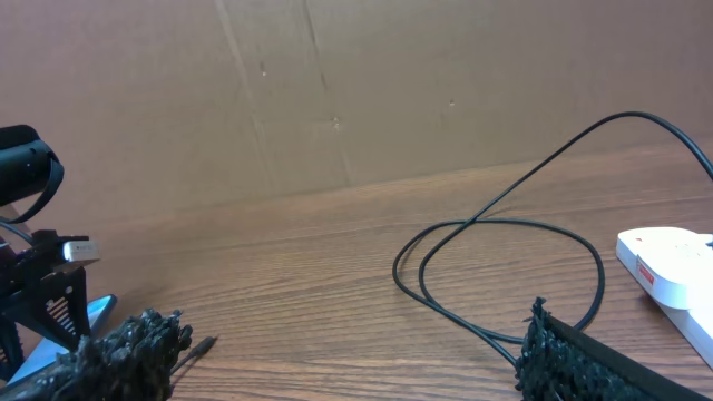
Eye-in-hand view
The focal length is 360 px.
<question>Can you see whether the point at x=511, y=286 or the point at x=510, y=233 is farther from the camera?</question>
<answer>the point at x=510, y=233</answer>
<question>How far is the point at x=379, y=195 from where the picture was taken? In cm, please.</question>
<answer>59.3cm</answer>
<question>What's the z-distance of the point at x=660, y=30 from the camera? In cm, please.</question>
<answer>47.3cm</answer>
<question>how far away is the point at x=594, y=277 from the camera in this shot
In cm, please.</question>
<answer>33.1cm</answer>
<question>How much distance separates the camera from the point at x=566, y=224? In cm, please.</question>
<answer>41.2cm</answer>
